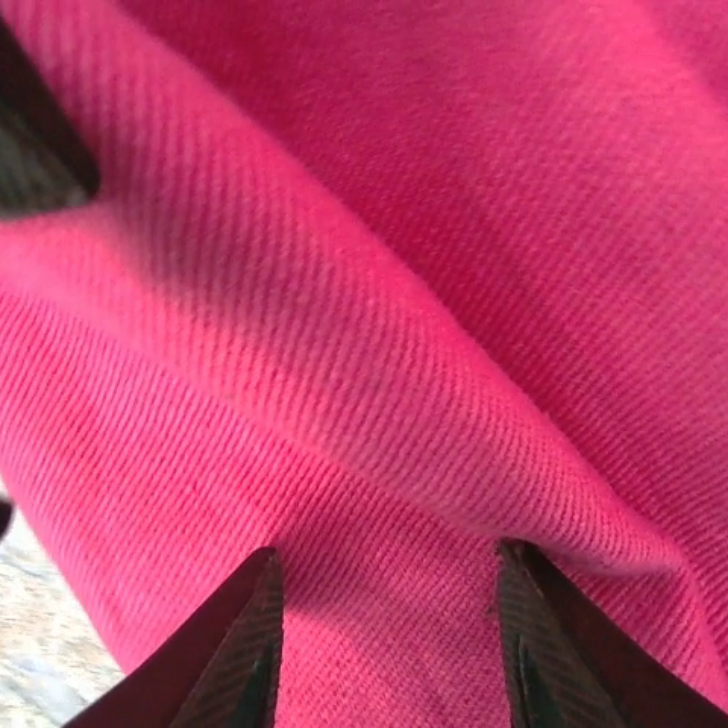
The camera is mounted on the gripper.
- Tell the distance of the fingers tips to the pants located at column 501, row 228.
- about 58 millimetres
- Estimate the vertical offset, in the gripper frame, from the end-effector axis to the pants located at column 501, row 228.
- up: 52 millimetres
